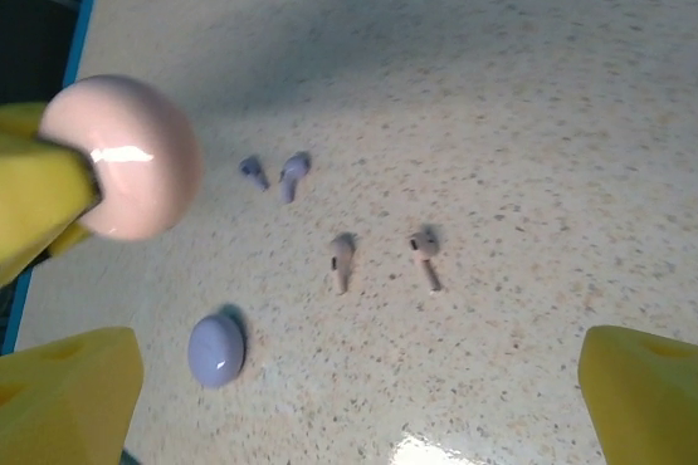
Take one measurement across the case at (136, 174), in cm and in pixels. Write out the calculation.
Real size ≈ 4.7 cm
Edges: (90, 76), (162, 230)
Size in the image = √((162 - 90)² + (230 - 76)²) = 170 px
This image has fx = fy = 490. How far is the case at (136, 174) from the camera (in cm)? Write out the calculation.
Distance from the camera = focal length × real size / size in the image = 490 × 4.7 / 170 = 13.5 cm
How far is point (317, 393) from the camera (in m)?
0.30
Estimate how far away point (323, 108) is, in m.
0.34
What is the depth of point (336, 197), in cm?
31.9
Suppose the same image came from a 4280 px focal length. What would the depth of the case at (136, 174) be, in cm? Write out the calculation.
Distance from the camera = focal length × real size / size in the image = 4280 × 4.7 / 170 = 118.3 cm
